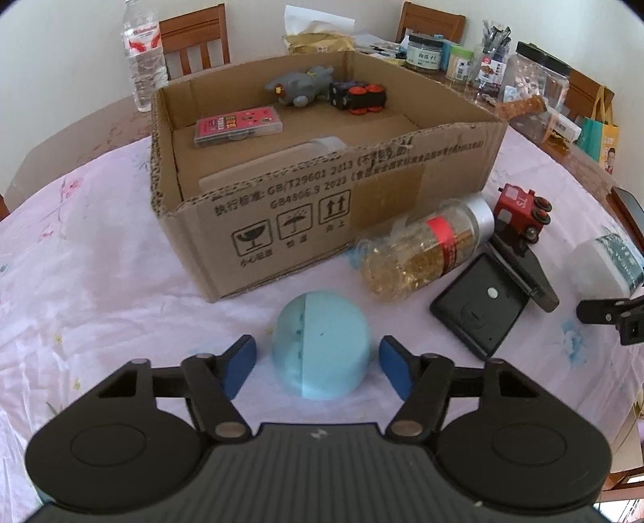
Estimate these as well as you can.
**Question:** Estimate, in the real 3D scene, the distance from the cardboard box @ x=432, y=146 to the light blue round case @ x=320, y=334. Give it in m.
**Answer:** About 0.126 m.

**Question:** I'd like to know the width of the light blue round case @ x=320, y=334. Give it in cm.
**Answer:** About 4.8 cm.

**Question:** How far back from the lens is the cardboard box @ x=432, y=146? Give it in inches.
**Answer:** About 6.3 in.

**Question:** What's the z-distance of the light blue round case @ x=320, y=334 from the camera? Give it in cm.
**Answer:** About 14.2 cm.

